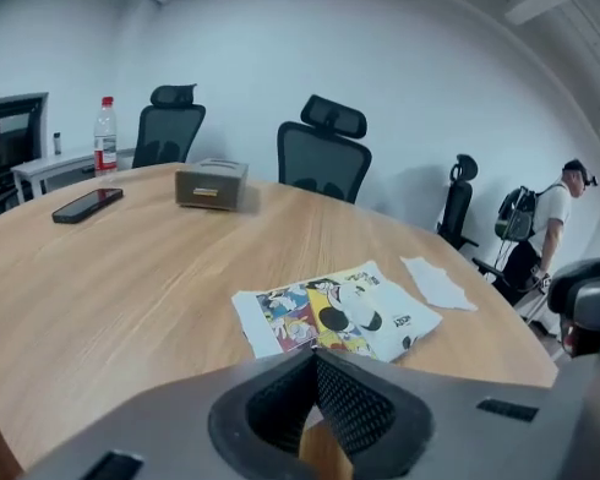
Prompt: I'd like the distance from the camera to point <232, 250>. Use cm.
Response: about 23.4 cm

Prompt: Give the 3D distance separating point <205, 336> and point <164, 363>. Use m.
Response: about 0.035 m

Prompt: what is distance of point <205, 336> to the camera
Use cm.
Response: about 12.2 cm

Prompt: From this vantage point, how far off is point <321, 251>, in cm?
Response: about 28.6 cm

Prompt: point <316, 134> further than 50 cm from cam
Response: yes

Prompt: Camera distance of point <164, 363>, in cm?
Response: about 9.4 cm

